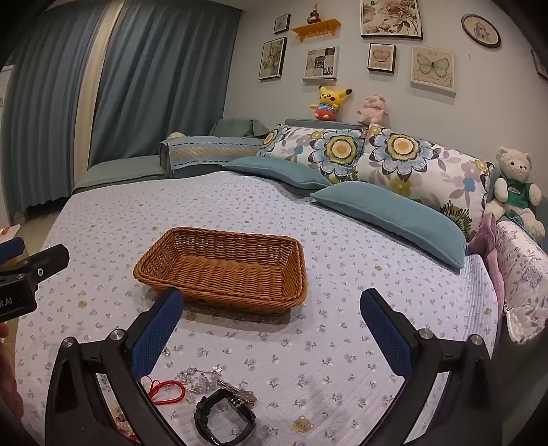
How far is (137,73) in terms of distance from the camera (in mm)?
1420

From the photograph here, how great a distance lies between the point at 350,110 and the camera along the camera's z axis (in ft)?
3.830

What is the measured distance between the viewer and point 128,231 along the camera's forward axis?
0.505 m

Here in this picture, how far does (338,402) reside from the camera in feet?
0.602

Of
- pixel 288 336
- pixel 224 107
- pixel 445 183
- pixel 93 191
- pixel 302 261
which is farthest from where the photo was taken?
pixel 224 107

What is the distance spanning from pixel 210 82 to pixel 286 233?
237.3cm

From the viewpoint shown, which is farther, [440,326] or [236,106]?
[236,106]

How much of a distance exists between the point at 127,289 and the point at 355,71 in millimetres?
1610

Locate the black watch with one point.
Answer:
(224, 418)

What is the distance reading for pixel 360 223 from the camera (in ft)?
2.344

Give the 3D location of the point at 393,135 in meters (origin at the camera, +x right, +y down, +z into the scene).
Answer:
(0.577, -0.446, 0.813)

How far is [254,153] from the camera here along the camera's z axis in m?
1.435

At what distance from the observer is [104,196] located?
71.0cm

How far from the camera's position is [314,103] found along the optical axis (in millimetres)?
1360

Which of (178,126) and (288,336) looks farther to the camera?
(178,126)

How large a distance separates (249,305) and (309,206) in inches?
24.11

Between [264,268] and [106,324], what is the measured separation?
12.78 inches

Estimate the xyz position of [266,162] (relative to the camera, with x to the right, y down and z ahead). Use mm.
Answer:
(-29, -338, 1047)
